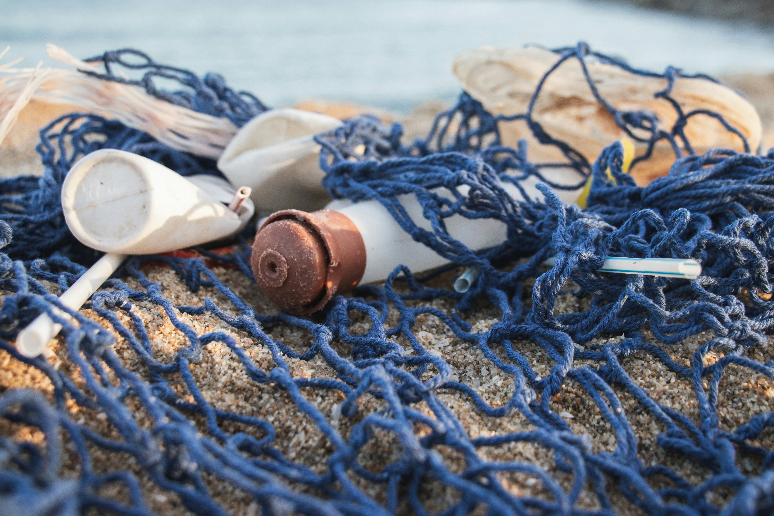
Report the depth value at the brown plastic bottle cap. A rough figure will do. 298mm.
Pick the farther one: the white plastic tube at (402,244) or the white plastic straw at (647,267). The white plastic tube.
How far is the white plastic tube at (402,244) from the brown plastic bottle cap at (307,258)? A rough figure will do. 66mm.
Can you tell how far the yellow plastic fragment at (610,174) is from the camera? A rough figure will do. 359mm.
